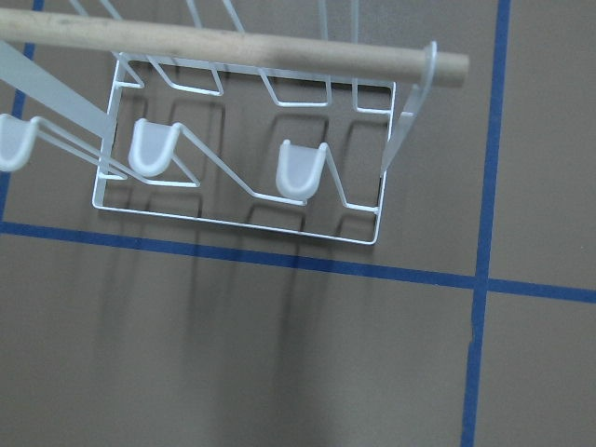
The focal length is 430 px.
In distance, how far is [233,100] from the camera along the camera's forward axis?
1.166ft

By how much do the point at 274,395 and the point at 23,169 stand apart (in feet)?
0.921

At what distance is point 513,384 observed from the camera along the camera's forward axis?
321 mm

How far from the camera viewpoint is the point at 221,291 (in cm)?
34.3

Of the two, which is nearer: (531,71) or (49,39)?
(49,39)

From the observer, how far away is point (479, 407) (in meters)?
0.322

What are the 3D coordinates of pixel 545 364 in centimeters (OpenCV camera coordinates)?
(18.4, 10.7, 32.1)

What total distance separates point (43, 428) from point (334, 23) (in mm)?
405

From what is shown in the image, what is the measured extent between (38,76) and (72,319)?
192mm

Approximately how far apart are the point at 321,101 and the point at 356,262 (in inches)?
5.23

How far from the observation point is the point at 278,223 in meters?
0.343

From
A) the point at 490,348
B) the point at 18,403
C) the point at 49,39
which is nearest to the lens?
the point at 49,39

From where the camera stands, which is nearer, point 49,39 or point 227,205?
point 49,39

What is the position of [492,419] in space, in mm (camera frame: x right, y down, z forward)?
(144, 147, 320)

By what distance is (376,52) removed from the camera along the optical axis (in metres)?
0.169

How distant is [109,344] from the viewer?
34.6 centimetres

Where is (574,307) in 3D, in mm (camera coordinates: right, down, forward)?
(207, 65, 323)

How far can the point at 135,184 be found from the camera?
1.163 feet

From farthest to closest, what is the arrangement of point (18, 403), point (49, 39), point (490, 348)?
point (18, 403) → point (490, 348) → point (49, 39)

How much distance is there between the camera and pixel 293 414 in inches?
13.02

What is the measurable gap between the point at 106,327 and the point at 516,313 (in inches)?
12.63

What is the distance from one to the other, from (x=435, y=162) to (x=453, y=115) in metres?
0.041
